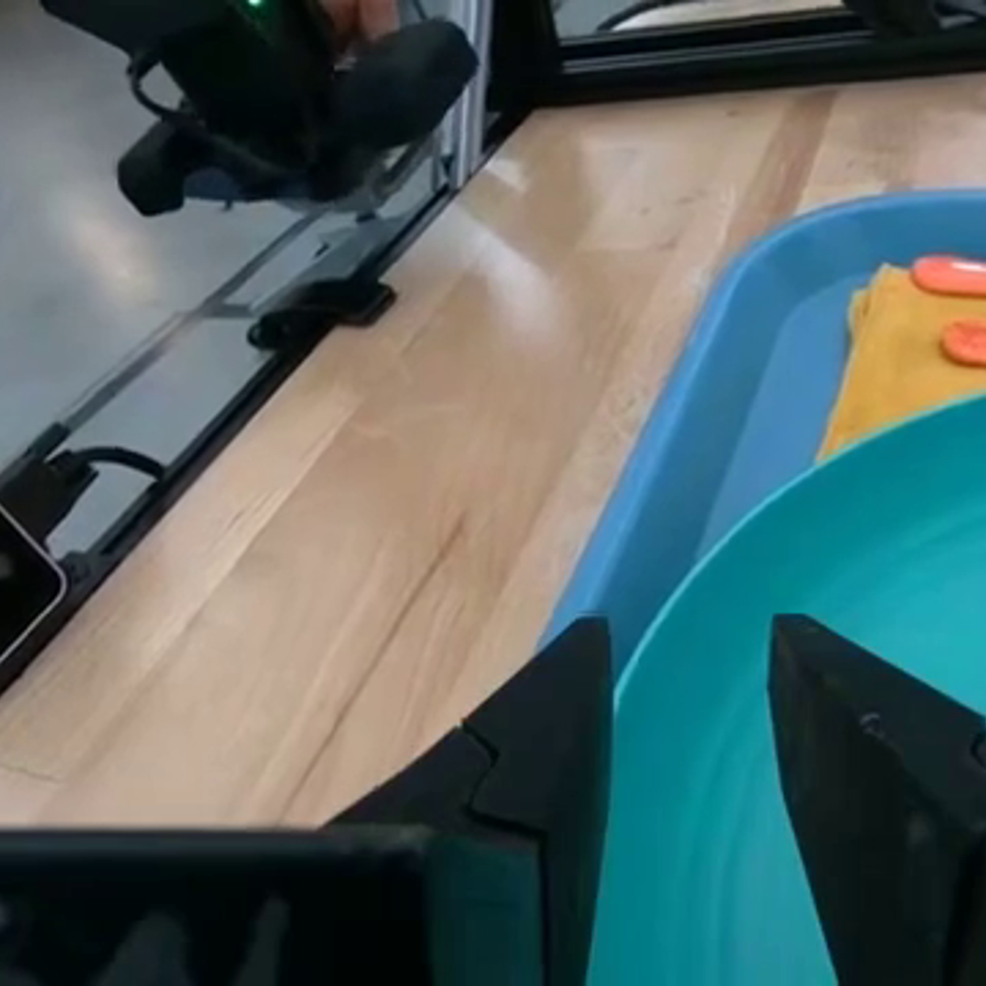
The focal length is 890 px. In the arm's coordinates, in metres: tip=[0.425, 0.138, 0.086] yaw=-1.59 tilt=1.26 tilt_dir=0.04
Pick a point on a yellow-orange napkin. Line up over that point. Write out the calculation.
Yellow-orange napkin: pixel (905, 379)
Where the gripper would land: (752, 944)
Gap right in the picture ≈ 0.068 m
Gap up in the picture ≈ 0.156 m
Picture right, in the arm's axes = (cos(yaw), sin(yaw)) = (cos(-1.59), sin(-1.59)) = (-0.019, -1.000)
Picture up, in the arm's axes = (-sin(yaw), cos(yaw)) = (1.000, -0.019)
Move = gap right × picture right + gap up × picture up = 0.068 × (-0.019, -1.000) + 0.156 × (1.000, -0.019) = (0.155, -0.071) m
Target = tip + move = (0.425, 0.138) + (0.155, -0.071) = (0.580, 0.067) m
Length of the move = √(0.155² + (-0.071)²) = 0.170 m
Lined up before moving (within 0.02 m)? 0.170 ≥ 0.02, so no
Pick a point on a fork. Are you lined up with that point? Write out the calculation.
Fork: pixel (946, 275)
Where the gripper would land: (752, 944)
Gap right in the picture ≈ 0.094 m
Gap up in the picture ≈ 0.204 m
Picture right, in the arm's axes = (cos(yaw), sin(yaw)) = (cos(-1.59), sin(-1.59)) = (-0.019, -1.000)
Picture up, in the arm's axes = (-sin(yaw), cos(yaw)) = (1.000, -0.019)
Move = gap right × picture right + gap up × picture up = 0.094 × (-0.019, -1.000) + 0.204 × (1.000, -0.019) = (0.202, -0.098) m
Target = tip + move = (0.425, 0.138) + (0.202, -0.098) = (0.627, 0.040) m
Length of the move = √(0.202² + (-0.098)²) = 0.225 m
Lined up (within 0.02 m)? 0.225 ≥ 0.02, so no
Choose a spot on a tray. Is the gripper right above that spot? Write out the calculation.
Tray: pixel (740, 412)
Where the gripper would land: (752, 944)
Gap right in the picture ≈ 0.019 m
Gap up in the picture ≈ 0.159 m
Picture right, in the arm's axes = (cos(yaw), sin(yaw)) = (cos(-1.59), sin(-1.59)) = (-0.019, -1.000)
Picture up, in the arm's axes = (-sin(yaw), cos(yaw)) = (1.000, -0.019)
Move = gap right × picture right + gap up × picture up = 0.019 × (-0.019, -1.000) + 0.159 × (1.000, -0.019) = (0.159, -0.022) m
Target = tip + move = (0.425, 0.138) + (0.159, -0.022) = (0.584, 0.116) m
Length of the move = √(0.159² + (-0.022)²) = 0.161 m
Lined up (within 0.02 m)? 0.161 ≥ 0.02, so no
